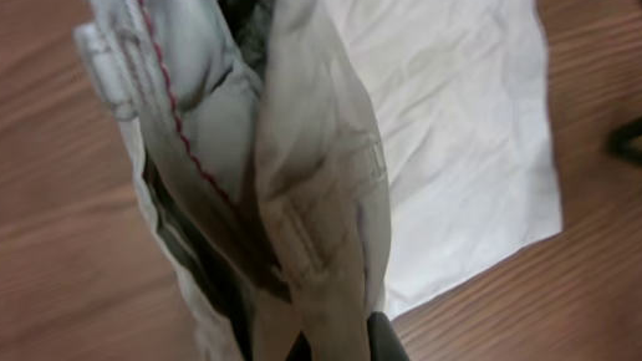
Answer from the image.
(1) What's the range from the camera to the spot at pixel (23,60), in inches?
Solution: Estimated at 11.8 inches.
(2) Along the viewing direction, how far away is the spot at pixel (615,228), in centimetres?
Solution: 36.3 centimetres.
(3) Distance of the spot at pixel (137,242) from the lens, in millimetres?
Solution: 313 millimetres from the camera.
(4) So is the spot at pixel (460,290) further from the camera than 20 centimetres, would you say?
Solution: yes
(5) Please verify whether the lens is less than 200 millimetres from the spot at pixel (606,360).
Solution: no
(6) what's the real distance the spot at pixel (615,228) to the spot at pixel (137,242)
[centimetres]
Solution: Roughly 42.2 centimetres.
